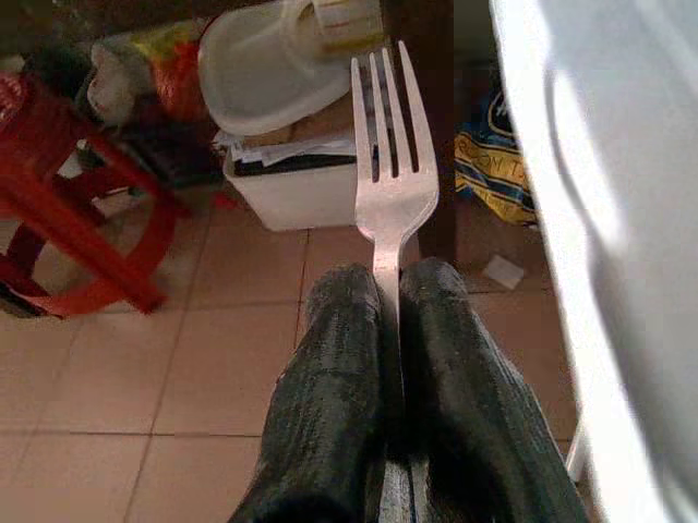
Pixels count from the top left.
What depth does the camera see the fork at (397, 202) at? Approx. 11.6 cm.
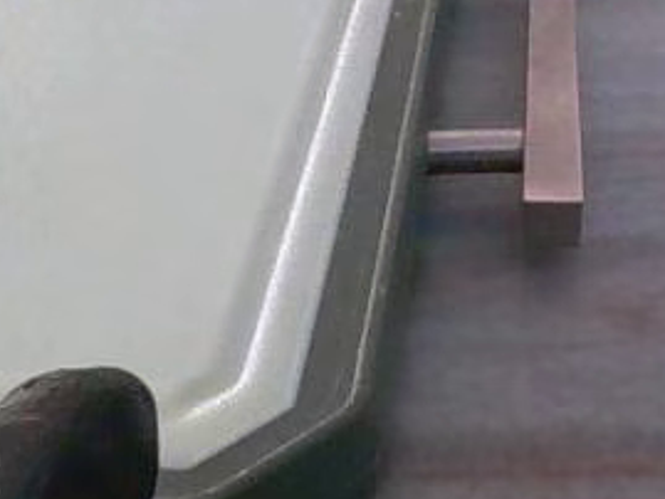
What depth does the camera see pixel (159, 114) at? Approx. 20.5 cm.
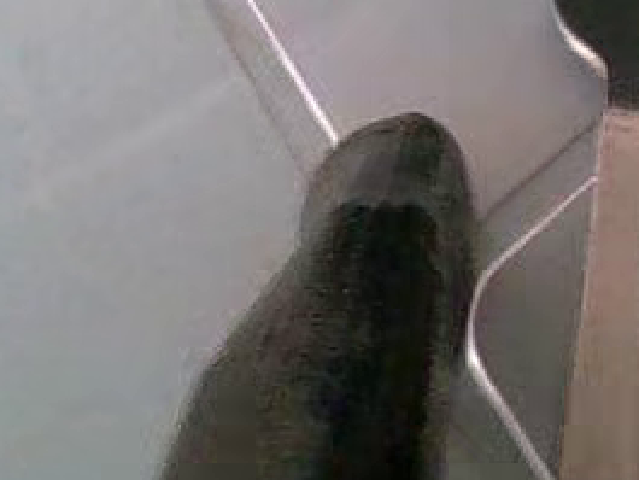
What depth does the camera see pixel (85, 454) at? Approx. 10.9 cm.
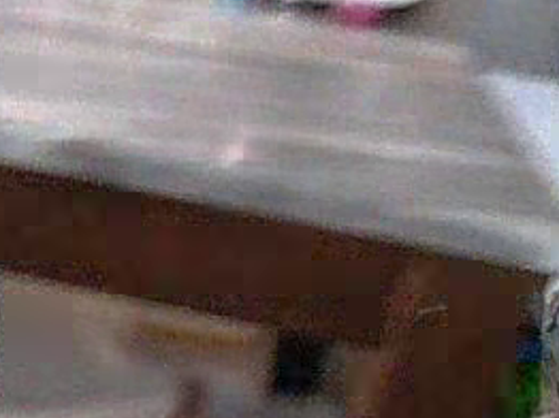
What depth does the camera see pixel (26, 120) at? Approx. 38.5 cm.
